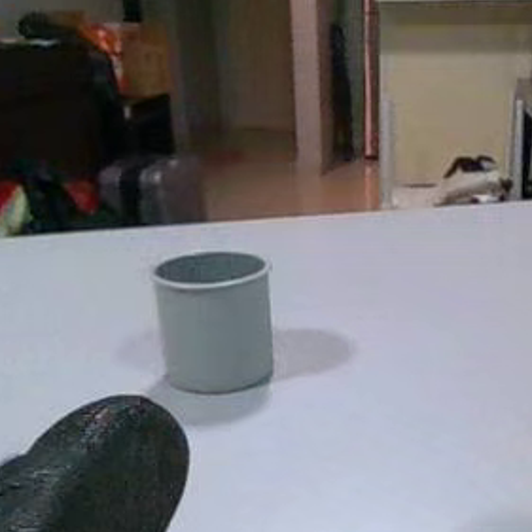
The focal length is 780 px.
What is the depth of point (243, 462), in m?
0.432
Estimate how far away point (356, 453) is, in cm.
43.8
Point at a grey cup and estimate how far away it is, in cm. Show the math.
Pixel: (214, 320)
Endpoints: (159, 326), (270, 319)
Size in the image = sqrt((270 - 159)^2 + (326 - 319)^2) = 111 px
Real size: about 6.8 cm
Distance = focal length * real size / size in the image = 780 * 6.8 / 111 = 47.8 cm
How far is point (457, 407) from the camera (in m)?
0.480
